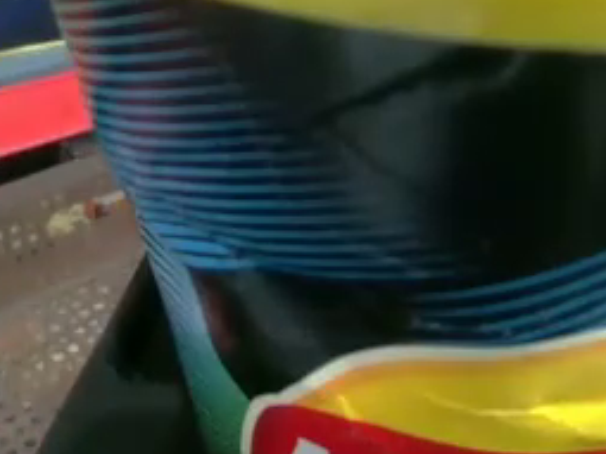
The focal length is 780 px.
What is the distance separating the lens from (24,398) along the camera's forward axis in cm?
46.5

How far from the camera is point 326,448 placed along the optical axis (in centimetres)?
6.7

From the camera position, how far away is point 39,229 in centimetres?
50.4

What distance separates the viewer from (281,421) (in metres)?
0.067

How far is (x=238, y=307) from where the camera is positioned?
6.0cm

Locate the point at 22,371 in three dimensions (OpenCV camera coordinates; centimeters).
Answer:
(-16.4, 8.4, 47.7)

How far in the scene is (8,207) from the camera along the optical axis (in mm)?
486

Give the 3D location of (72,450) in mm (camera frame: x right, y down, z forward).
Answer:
(-23, 23, 83)

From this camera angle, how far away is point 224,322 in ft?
0.204

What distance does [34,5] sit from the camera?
1.547ft

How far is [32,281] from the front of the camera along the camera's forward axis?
513mm

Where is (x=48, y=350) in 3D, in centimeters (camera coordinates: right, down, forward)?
(-15.4, 7.4, 49.2)
